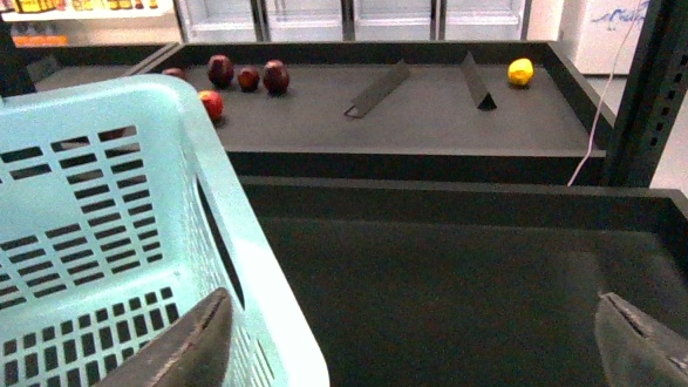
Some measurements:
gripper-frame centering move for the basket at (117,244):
234 millimeters to the left, 164 millimeters down.
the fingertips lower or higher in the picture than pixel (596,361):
Higher.
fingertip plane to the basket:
257 millimeters.
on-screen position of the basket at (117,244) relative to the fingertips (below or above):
Above.
